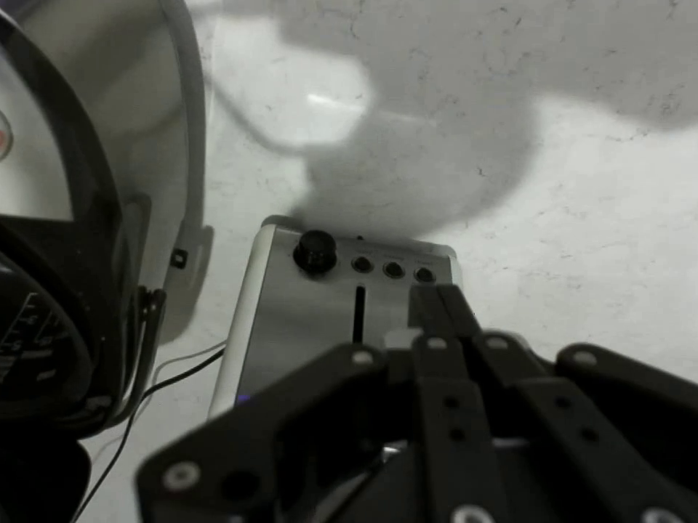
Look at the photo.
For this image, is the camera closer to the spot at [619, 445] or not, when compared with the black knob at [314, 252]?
Yes.
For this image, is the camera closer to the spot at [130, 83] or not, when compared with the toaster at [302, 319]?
Yes.
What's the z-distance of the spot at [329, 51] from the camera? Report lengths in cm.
31.0 centimetres.
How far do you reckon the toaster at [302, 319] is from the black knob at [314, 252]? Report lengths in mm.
46 millimetres.
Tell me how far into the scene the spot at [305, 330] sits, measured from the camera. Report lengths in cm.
32.4 centimetres.
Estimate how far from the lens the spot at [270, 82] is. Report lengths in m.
0.326 metres.
